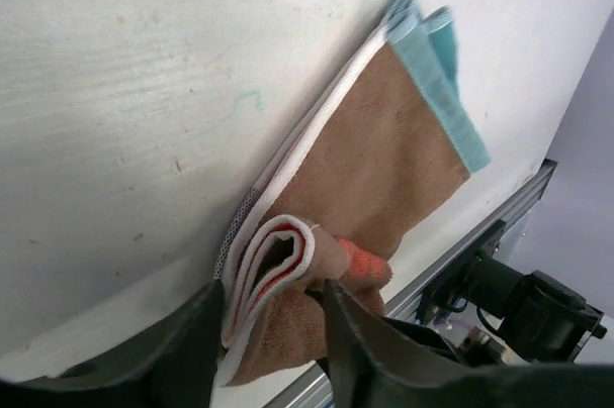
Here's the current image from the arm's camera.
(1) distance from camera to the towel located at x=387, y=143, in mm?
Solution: Approx. 207 mm
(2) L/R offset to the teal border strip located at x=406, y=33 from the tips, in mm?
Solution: Right 58 mm
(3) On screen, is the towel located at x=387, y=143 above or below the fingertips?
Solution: Above
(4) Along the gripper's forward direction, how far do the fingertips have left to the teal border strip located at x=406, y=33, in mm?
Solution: Approx. 100 mm
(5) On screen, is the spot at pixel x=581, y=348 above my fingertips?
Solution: No
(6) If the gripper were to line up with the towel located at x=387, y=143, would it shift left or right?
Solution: Right
